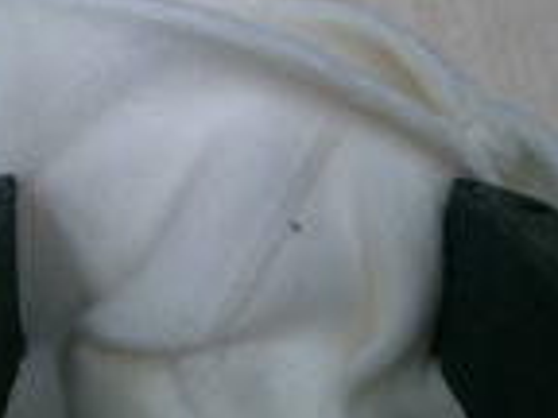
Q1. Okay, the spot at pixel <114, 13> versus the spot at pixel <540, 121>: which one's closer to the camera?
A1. The spot at pixel <114, 13>.

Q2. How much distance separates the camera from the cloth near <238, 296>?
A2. About 3.7 in.

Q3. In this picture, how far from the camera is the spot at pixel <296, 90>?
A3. About 3.8 in.

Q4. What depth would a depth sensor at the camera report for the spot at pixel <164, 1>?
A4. About 3.7 in.

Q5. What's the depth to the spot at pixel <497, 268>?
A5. About 3.4 in.

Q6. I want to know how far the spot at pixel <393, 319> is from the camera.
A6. About 3.8 in.

